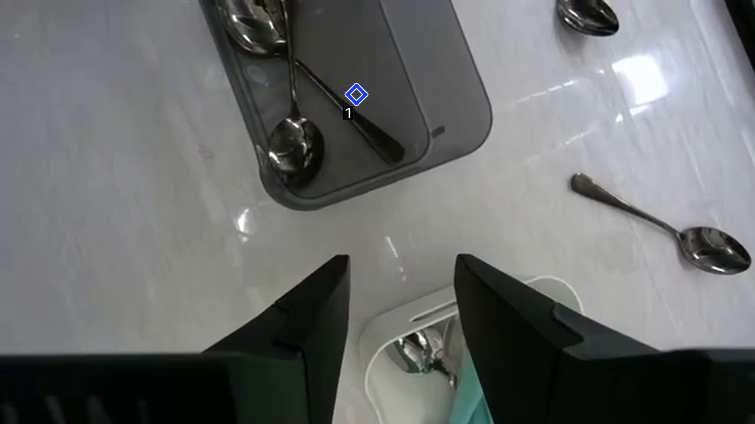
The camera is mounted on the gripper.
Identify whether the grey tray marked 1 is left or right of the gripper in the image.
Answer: left
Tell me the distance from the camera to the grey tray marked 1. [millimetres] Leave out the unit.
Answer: 293
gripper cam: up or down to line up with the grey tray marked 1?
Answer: up
